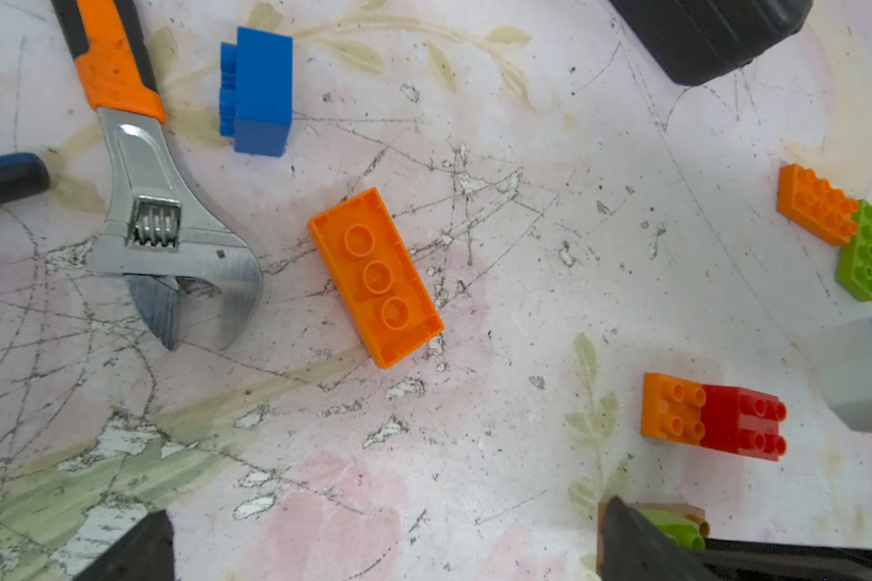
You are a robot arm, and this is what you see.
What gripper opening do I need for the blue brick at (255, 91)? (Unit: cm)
2.4 cm.

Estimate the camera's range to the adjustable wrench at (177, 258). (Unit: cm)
15.5 cm.

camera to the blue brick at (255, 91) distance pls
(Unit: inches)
6.1 in.

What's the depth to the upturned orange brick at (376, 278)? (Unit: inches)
7.2 in.

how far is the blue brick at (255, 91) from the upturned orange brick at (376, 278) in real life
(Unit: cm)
7.8 cm.

